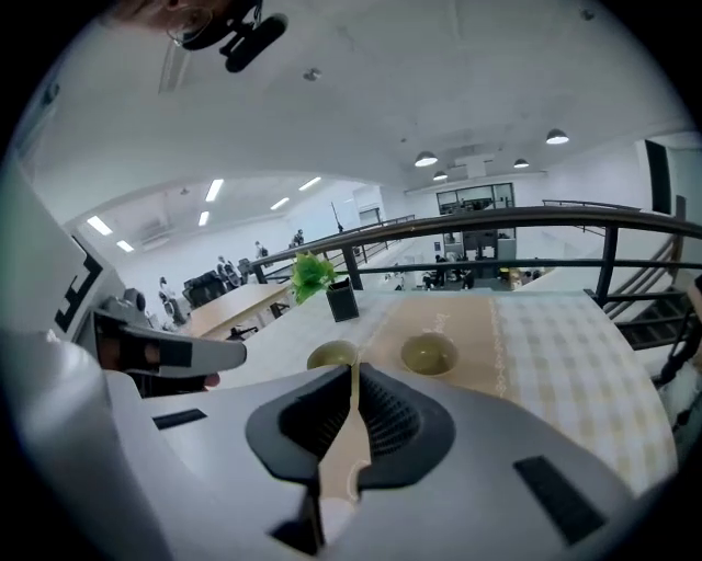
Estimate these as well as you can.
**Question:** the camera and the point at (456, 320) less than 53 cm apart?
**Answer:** yep

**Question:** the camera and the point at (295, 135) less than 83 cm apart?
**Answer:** nope

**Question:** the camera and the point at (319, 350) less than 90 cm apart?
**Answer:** yep

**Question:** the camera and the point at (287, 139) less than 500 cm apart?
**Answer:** yep

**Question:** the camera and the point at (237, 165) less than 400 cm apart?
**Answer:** yep

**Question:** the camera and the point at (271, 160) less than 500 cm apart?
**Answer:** yep

